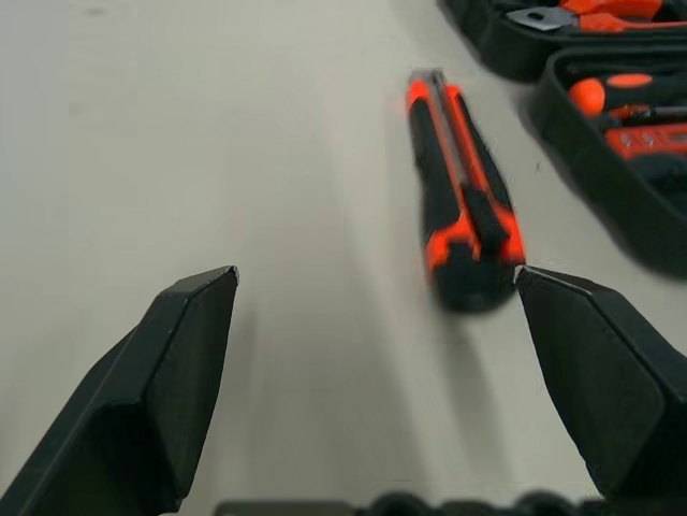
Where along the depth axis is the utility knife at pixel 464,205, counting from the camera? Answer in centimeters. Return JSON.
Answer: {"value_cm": 15.3}
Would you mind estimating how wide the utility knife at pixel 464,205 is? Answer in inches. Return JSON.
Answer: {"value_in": 1.2}
